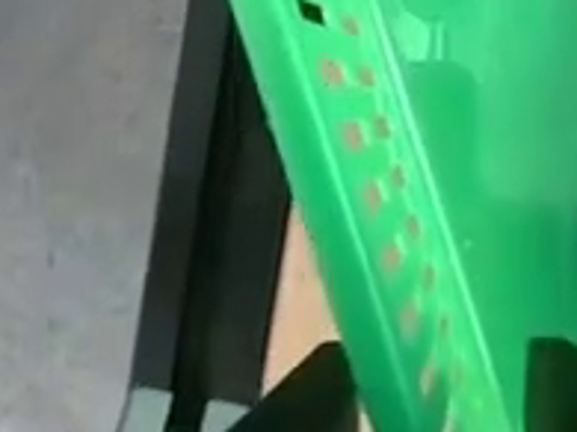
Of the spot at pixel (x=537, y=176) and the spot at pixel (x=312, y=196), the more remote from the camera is the spot at pixel (x=537, y=176).
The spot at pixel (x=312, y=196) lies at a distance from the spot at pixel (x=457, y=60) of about 5.6cm.
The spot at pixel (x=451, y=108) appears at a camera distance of 13.3cm.
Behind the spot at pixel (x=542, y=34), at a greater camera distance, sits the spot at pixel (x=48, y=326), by 69.5cm.
